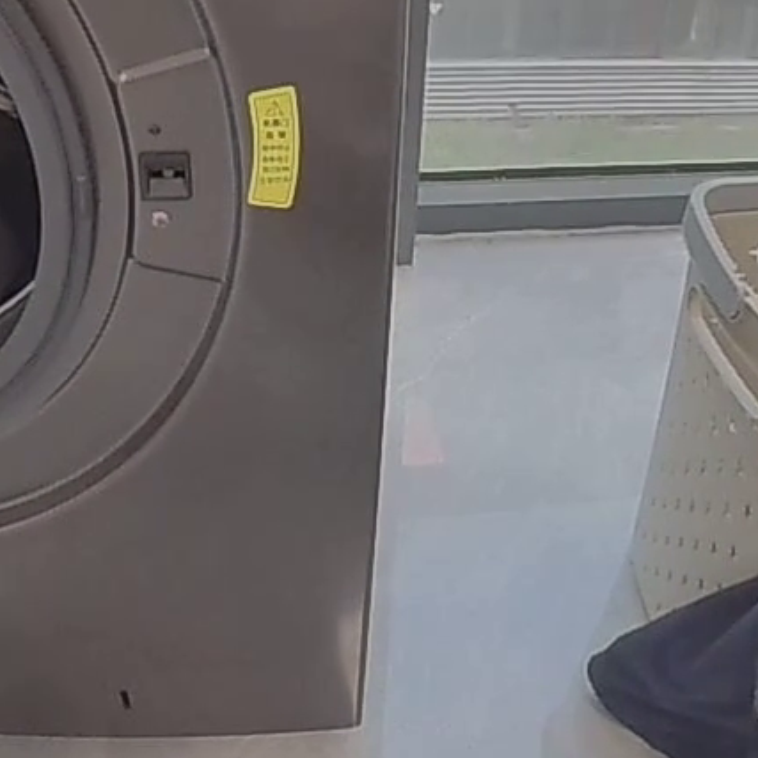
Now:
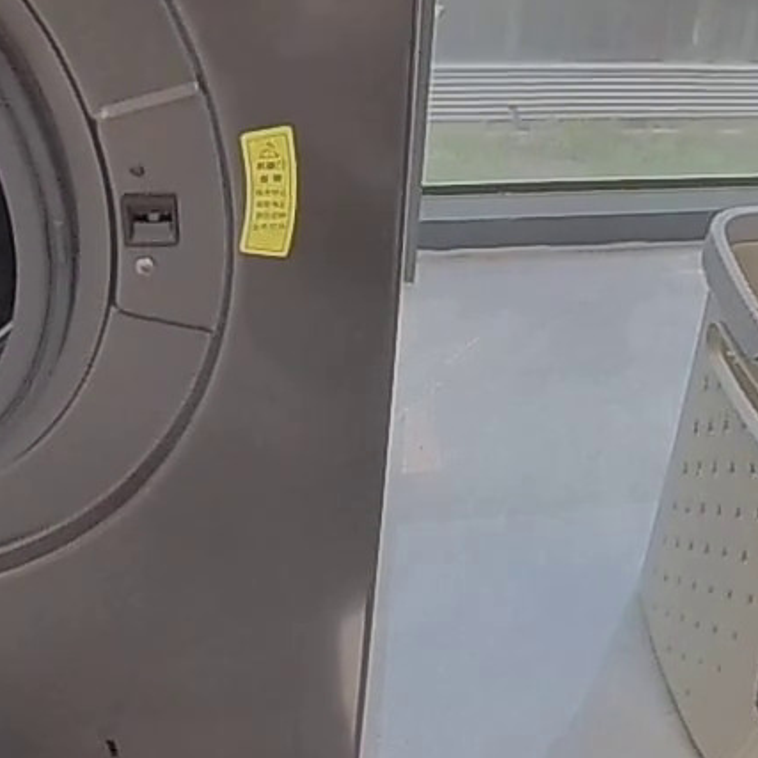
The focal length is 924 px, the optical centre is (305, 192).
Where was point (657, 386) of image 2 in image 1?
[649, 361]
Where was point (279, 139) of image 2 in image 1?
[283, 98]
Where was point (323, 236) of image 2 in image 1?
[323, 201]
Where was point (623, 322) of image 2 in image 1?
[616, 301]
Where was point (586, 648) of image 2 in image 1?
[580, 608]
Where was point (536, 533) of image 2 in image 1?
[532, 500]
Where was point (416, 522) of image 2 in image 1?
[415, 490]
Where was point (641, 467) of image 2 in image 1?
[633, 438]
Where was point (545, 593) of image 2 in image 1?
[541, 557]
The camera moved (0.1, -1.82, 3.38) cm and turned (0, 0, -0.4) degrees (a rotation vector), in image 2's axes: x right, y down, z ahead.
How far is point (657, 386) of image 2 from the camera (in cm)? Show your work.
Same point in image 1: (649, 361)
Lens distortion: too large to triangulate
Depth ≈ 97.1 cm
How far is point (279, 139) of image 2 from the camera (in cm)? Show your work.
Same point in image 1: (283, 98)
Lens distortion: small
Without the rotation = (283, 98) rotated by (0, 0, 0.4) degrees = (284, 98)
Disparity in y = 98 − 139 = -41 px
Pixels from centre = 98 − 192 = -94 px
Depth = (focal length × move down − pixels from centre × move ahead) / disparity = (924 × (-1.82) − (-94) × 3.38) / (-41) = (-1681.68 − (-317.72)) / (-41) = -1363.96 / (-41) = 33.3 cm
